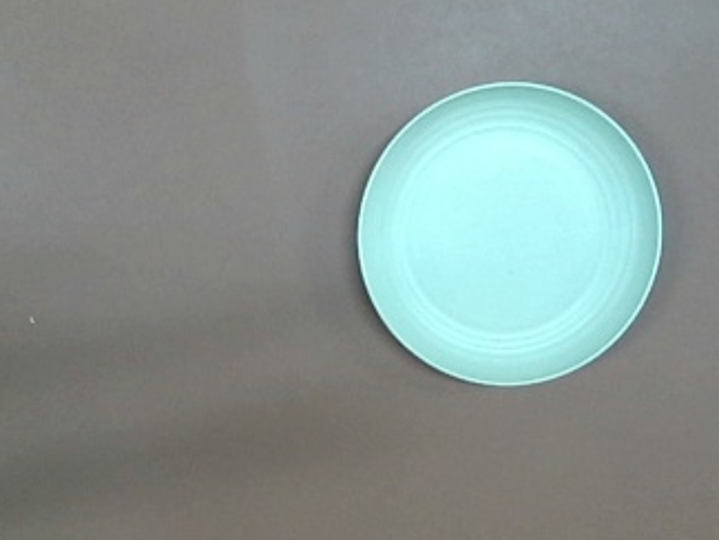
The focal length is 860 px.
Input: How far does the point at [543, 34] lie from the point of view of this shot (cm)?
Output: About 63.1 cm.
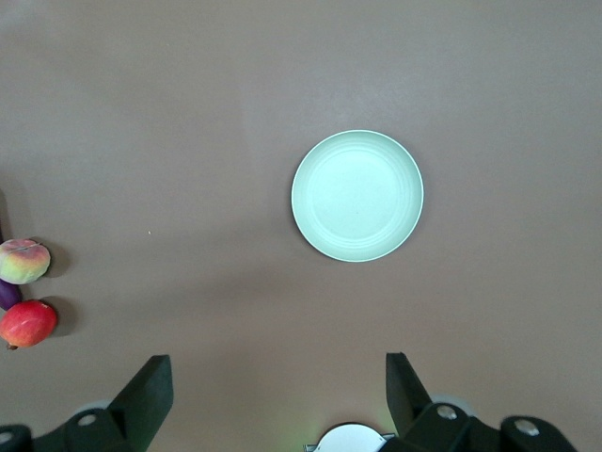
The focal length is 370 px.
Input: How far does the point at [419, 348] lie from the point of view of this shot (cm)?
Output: About 69.4 cm.
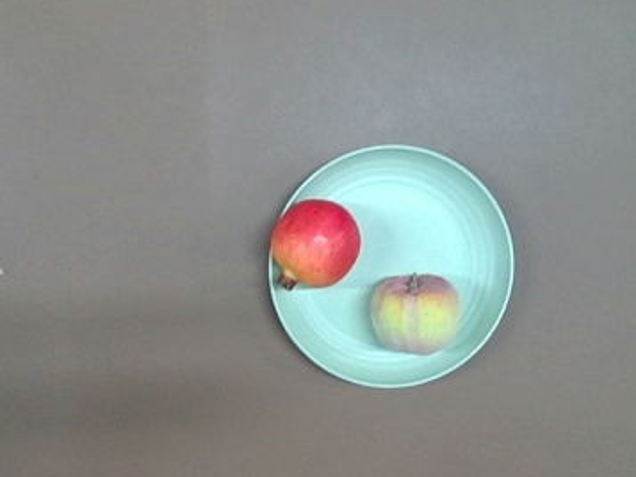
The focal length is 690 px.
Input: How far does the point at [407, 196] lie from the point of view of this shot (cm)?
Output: About 65.8 cm.
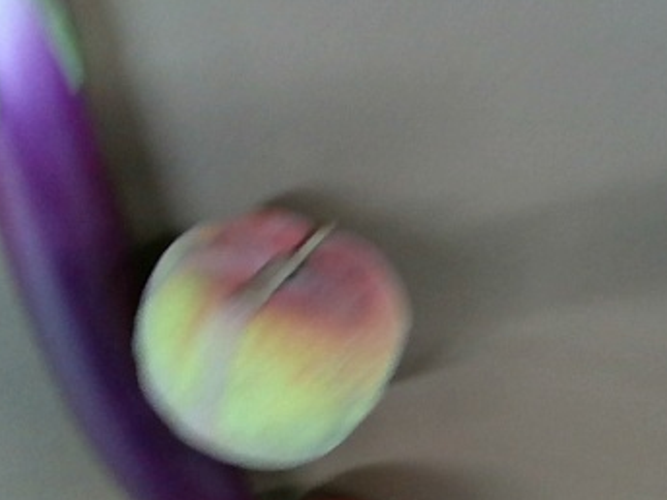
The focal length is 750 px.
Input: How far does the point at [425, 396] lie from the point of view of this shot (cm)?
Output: About 28.0 cm.
